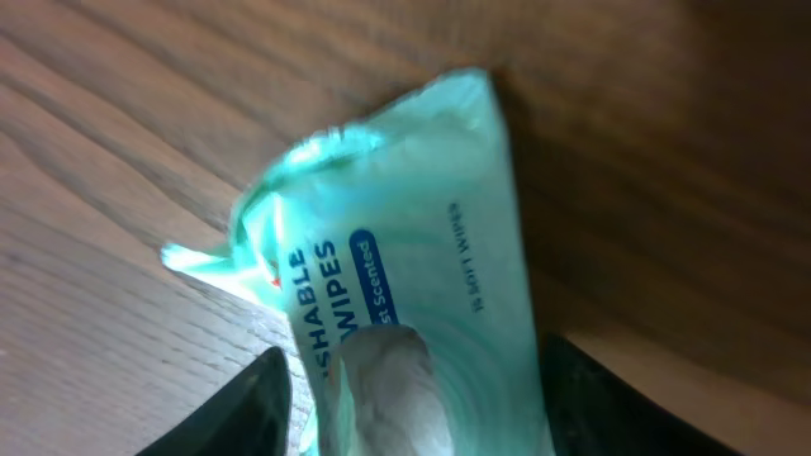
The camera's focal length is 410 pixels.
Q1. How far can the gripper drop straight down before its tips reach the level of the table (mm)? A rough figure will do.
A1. 17 millimetres

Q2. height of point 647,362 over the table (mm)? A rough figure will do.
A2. 0 millimetres

